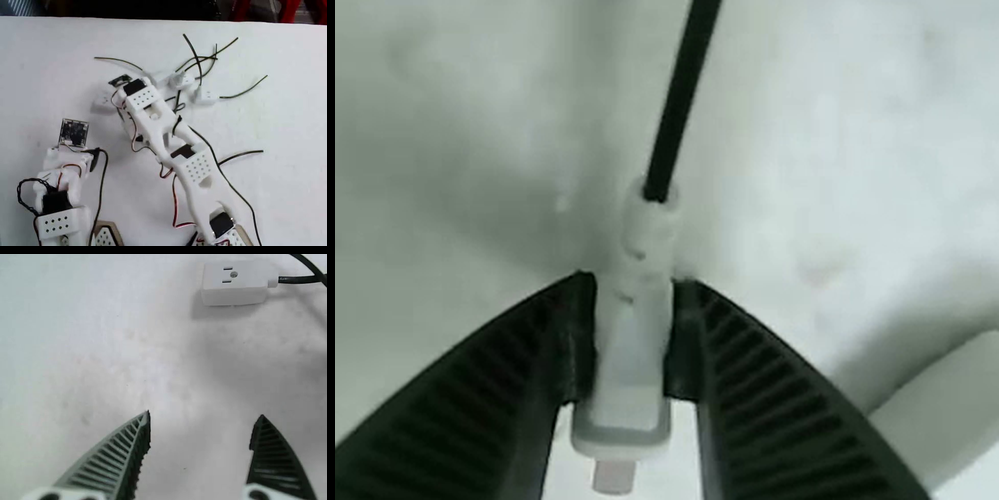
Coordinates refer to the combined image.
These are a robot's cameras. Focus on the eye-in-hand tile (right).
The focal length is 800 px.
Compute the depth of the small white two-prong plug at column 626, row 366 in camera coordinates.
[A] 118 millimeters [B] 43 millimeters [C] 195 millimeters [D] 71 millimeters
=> A
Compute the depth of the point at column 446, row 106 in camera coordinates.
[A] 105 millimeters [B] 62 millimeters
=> A
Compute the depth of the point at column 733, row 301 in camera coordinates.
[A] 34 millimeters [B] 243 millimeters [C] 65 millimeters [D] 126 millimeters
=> D
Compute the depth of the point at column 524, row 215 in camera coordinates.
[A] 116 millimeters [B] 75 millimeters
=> A
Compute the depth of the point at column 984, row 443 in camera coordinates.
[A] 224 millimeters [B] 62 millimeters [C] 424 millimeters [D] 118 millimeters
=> D
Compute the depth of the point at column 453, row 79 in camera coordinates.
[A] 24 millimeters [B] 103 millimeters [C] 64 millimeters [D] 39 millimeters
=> B
